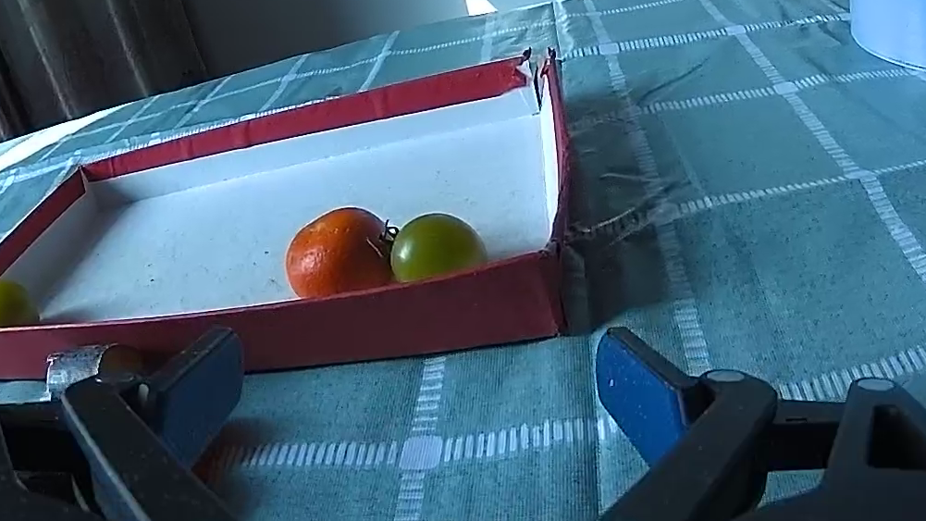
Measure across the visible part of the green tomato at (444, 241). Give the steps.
Physical size ≈ 3.2 cm
Edges: (390, 255), (476, 234)
Apparent size = √((476 − 390)² + (255 − 234)²) = 89 px
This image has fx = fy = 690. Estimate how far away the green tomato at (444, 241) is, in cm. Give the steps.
Depth = focal length × physical size / apparent size = 690 × 3.2 / 89 = 24.8 cm
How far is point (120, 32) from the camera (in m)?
1.239
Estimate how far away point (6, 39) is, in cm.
100.6
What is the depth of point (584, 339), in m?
0.223
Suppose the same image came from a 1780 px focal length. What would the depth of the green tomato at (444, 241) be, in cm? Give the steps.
Depth = focal length × physical size / apparent size = 1780 × 3.2 / 89 = 64.0 cm
